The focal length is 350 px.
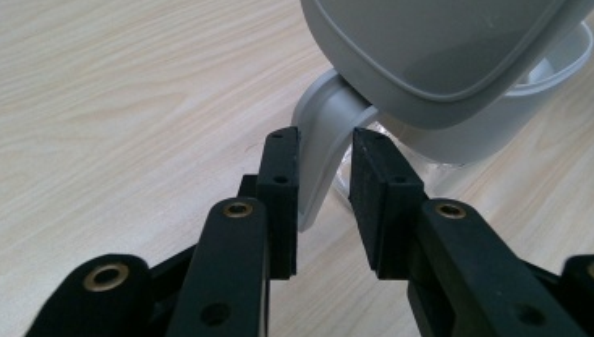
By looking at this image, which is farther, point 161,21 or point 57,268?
point 161,21

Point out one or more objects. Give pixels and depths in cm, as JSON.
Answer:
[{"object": "grey hinge strap", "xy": [324, 130], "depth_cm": 10.8}]

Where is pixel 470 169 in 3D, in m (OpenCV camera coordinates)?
(0.108, 0.000, 0.216)

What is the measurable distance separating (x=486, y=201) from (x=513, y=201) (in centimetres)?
1.8

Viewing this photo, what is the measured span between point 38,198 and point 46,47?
11.9 cm

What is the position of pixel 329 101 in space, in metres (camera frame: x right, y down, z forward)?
(0.010, -0.020, 0.106)

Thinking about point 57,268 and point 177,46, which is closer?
point 57,268

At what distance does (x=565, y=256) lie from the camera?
190 millimetres

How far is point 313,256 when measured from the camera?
17.4 cm

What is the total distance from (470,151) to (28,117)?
0.23 metres

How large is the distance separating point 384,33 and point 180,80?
0.17 m

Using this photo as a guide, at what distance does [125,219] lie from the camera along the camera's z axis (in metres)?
0.17

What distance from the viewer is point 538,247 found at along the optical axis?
0.19 m

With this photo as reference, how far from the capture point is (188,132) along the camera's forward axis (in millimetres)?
208

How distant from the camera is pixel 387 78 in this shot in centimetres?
9.4

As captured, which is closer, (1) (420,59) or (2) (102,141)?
(1) (420,59)

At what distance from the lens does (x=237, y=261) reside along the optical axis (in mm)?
61

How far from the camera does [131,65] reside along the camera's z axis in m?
0.23
